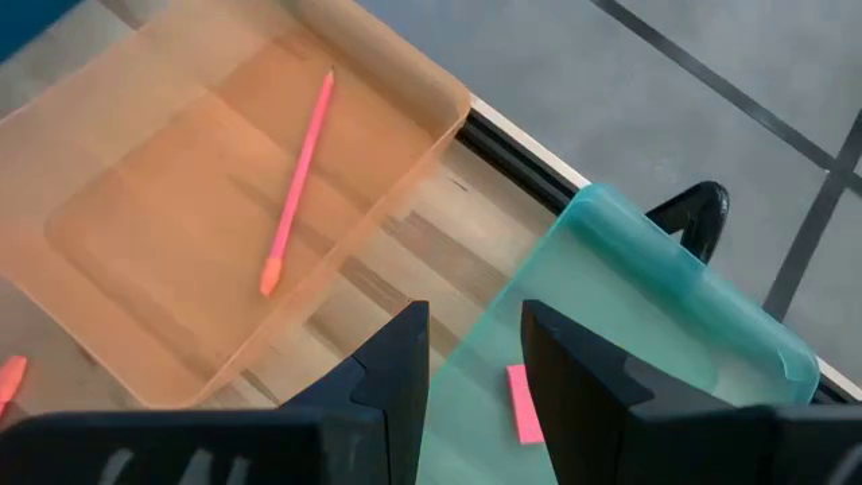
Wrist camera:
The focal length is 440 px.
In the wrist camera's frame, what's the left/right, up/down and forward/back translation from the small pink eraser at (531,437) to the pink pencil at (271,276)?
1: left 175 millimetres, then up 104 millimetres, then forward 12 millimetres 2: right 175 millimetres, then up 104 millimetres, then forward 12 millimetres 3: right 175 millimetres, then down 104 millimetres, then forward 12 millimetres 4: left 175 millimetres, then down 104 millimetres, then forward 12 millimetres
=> 1
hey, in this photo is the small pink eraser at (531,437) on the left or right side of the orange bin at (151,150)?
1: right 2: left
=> 1
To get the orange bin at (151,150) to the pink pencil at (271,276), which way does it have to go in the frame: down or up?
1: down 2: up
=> 1
